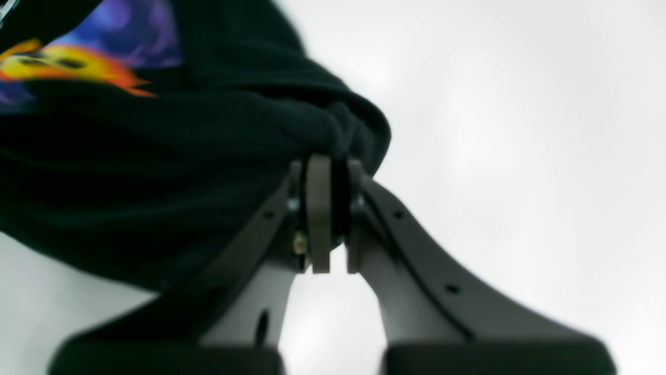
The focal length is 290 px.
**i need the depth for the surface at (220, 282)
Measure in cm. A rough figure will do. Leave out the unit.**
6

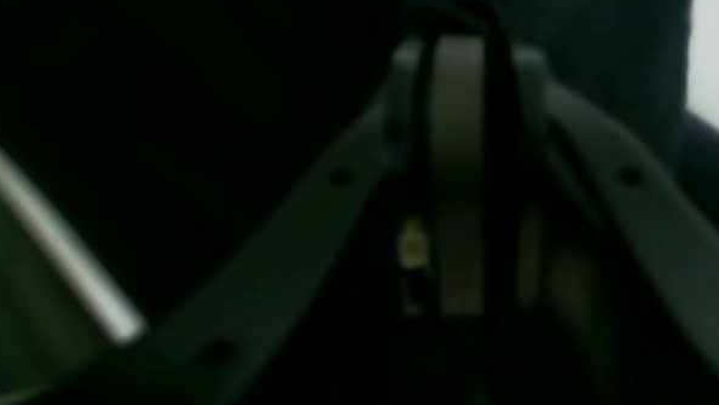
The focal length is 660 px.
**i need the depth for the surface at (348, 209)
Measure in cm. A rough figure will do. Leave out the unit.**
8

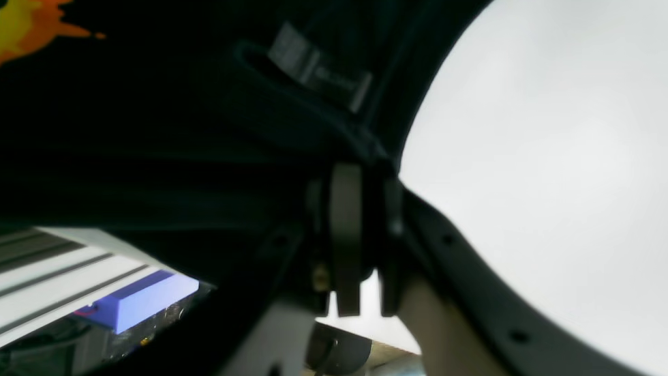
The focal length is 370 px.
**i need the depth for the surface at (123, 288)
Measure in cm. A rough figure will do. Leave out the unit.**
41

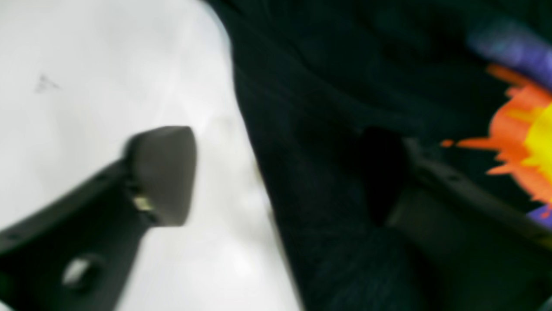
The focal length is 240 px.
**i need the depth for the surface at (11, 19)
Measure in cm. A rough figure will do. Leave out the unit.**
16

